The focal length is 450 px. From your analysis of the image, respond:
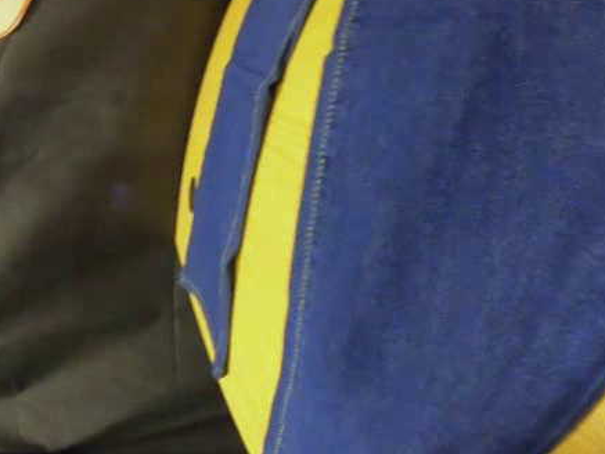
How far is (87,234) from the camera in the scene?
25.37 inches

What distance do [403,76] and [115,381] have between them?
0.754 m

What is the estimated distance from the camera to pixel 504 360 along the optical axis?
10.5cm

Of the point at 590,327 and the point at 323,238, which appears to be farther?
the point at 323,238

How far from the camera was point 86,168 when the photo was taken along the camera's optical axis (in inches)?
24.09

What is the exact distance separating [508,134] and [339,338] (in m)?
0.120

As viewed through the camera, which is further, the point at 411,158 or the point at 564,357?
the point at 411,158

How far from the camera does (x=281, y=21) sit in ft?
1.039

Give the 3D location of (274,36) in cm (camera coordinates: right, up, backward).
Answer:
(-3.1, 17.2, -32.4)

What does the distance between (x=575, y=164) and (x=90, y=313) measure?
738 mm

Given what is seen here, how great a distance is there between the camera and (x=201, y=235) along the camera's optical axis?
18.73 inches

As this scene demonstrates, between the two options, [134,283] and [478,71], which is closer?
[478,71]

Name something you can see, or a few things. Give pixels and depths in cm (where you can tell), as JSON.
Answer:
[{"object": "black cloth wall", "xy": [28, 350]}, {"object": "jeans", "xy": [499, 170], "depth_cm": 11.9}]

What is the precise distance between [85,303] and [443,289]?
68.1cm

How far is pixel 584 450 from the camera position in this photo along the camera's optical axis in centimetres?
8.0

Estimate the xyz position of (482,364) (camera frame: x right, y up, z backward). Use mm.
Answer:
(51, -44, -112)

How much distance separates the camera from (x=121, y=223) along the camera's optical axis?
2.193 ft

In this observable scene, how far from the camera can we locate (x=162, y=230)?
71.0 centimetres
